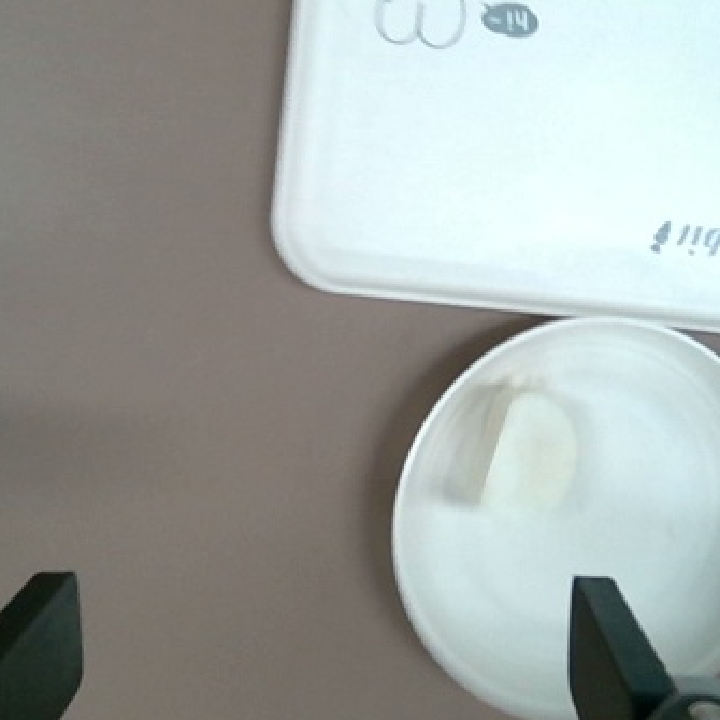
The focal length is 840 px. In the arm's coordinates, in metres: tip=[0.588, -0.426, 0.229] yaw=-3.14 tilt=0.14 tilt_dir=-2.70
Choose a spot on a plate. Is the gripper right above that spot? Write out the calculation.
Plate: at (673, 510)
Where the gripper would land: (292, 427)
Offset right in the picture ≈ 0.192 m
Offset up in the picture ≈ -0.049 m
Picture right, in the arm's axes = (cos(yaw), sin(yaw)) = (cos(-3.14), sin(-3.14)) = (-1.000, -0.002)
Picture up, in the arm's axes = (-sin(yaw), cos(yaw)) = (0.002, -1.000)
Move = offset right * picture right + offset up * picture up = 0.192 * (-1.000, -0.002) + (-0.049) * (0.002, -1.000) = (-0.192, 0.049) m
Target = tip + move = (0.588, -0.426) + (-0.192, 0.049) = (0.396, -0.377) m
Distance to move = sqrt((-0.192)^2 + 0.049^2) = 0.198 m
Lined up (within 0.02 m)? 0.198 >= 0.02, so no
